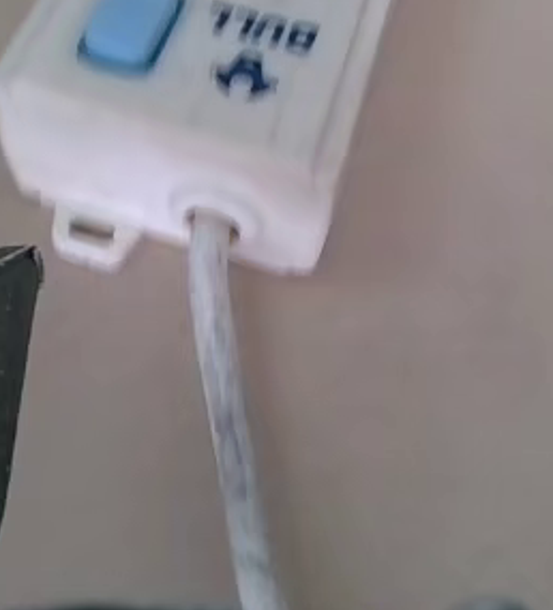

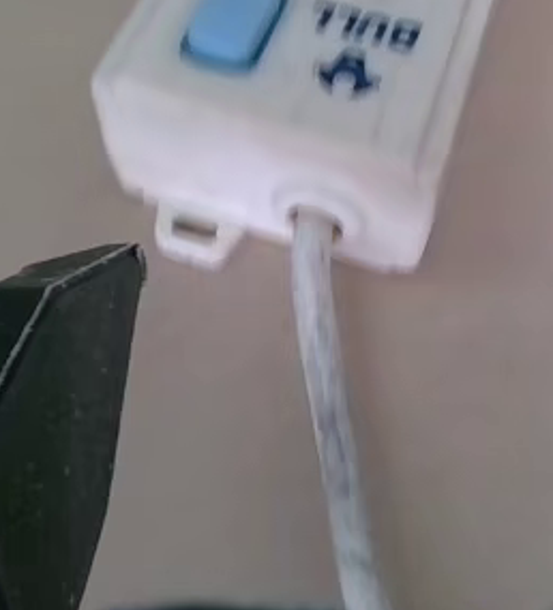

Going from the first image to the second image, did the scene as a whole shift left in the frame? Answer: no
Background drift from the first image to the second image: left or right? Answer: right
